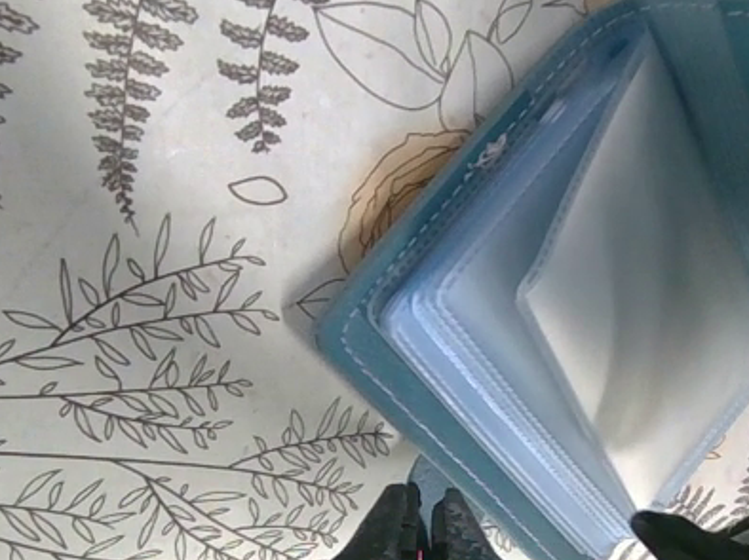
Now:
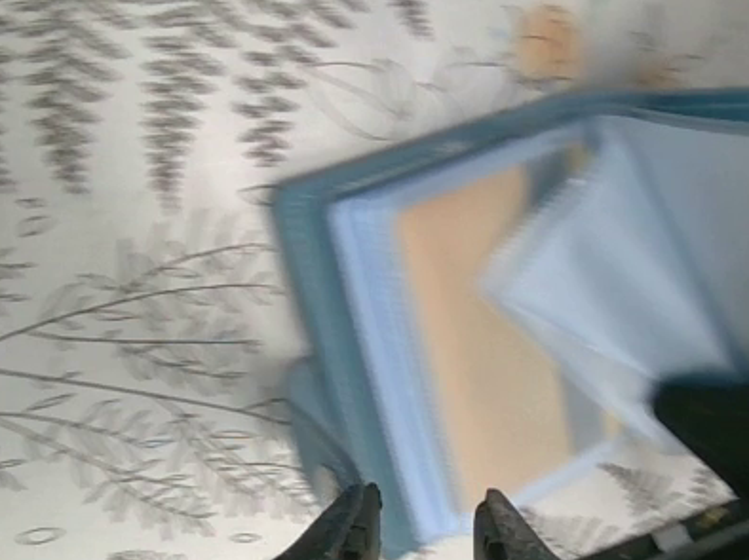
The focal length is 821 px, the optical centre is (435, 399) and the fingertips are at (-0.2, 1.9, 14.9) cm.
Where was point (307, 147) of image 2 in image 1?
[313, 122]
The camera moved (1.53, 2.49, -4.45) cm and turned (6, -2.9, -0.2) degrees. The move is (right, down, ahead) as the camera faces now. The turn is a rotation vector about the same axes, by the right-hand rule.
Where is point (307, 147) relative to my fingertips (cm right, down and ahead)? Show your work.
Match in image 1: (313, 122)
Lens distortion: small
Corrected for the turn = (313, 122) rotated by (-6, 2.9, 0.2) degrees = (359, 216)
Shift in y = 216 - 147 = 69 px
Pixels from centre = 216 - 399 = -183 px
Depth = (focal length × move down - pixels from centre × move ahead) / shift = (821 × 2.49 - (-183) × (-4.45)) / 69 = (2044.29 - 814.35) / 69 = 1229.94 / 69 = 17.8 cm
Right of the camera = (x - centre x) × depth / focal length = (307 - 435) × 17.8 / 821 = -2.8 cm
Down from the camera = (y - centre y) × depth / focal length = (147 - 399) × 17.8 / 821 = -5.5 cm
Offset = (right, down, depth) - fingertips = (-2.8, -5.5, 17.8) - (-0.2, 1.9, 14.9) = (-2.6, -7.4, 2.9) cm
If I closed now, would that point be between the fingertips? no
